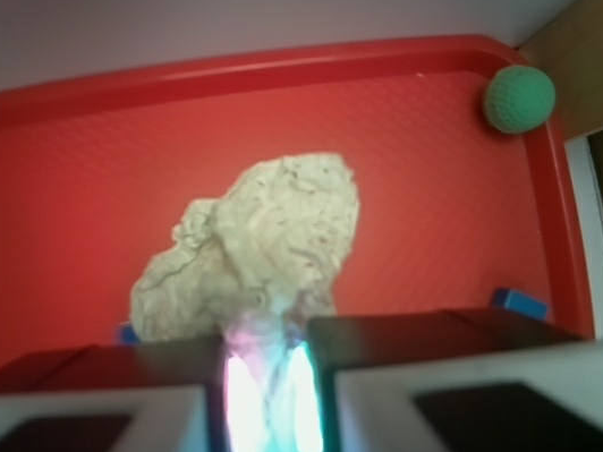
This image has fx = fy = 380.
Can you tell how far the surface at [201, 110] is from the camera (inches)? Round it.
Looks like 9in.
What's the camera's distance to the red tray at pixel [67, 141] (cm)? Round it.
Around 22cm.
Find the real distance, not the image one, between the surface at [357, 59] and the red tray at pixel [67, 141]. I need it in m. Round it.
Somewhere around 0.19m.
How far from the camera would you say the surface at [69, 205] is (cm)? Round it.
Depth: 22cm.
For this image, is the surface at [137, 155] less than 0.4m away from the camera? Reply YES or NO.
YES
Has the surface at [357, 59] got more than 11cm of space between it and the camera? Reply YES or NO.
YES
